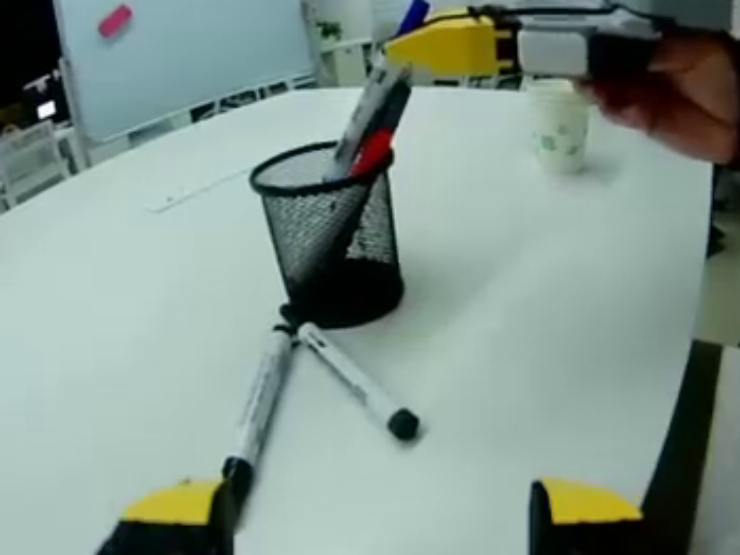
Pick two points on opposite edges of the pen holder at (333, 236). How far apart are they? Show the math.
Real size ~ 7.2 cm
Opposite edges: (272, 240), (393, 230)
Size in the image = sqrt((393 - 272)**2 + (240 - 230)**2) = 121 px
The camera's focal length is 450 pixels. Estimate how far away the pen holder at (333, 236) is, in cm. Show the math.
Depth = focal length * real size / size in the image = 450 * 7.2 / 121 = 26.8 cm
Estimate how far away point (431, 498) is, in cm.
17.0
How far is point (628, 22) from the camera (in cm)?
16.2
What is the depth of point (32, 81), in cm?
407.3
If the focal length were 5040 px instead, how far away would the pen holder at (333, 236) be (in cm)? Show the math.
Depth = focal length * real size / size in the image = 5040 * 7.2 / 121 = 299.9 cm
